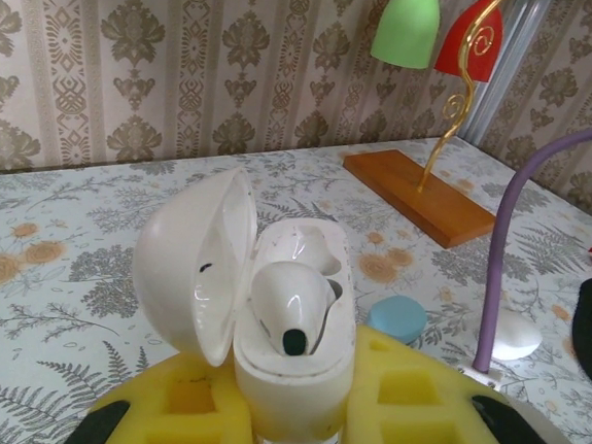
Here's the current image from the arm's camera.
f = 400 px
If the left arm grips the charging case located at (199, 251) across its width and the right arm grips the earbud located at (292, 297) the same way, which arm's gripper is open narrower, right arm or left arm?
right arm
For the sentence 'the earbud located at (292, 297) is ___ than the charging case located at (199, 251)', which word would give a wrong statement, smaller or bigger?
bigger
